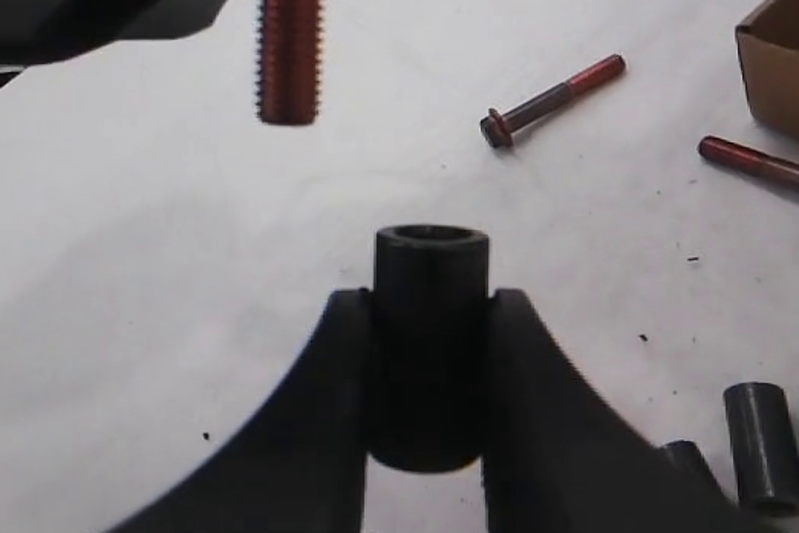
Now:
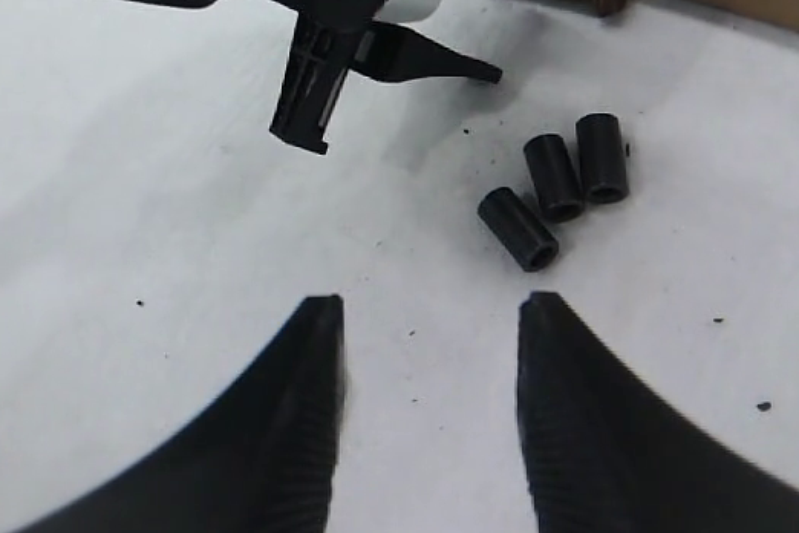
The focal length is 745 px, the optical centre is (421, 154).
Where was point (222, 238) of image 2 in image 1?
hidden
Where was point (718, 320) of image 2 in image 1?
out of view
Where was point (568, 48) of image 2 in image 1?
out of view
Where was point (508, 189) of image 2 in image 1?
[693, 446]
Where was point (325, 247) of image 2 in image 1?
hidden
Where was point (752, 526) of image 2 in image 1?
on the gripper
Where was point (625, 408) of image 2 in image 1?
on the gripper
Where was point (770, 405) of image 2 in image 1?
out of view
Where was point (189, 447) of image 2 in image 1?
on the gripper
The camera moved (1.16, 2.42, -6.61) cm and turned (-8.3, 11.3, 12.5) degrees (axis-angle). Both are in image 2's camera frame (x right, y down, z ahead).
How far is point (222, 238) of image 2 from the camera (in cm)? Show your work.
Same point in image 1: hidden, so can't triangulate
Depth ≈ 37.3 cm
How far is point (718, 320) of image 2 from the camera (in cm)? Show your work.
Same point in image 1: out of view, so can't triangulate
Depth ≈ 27.0 cm
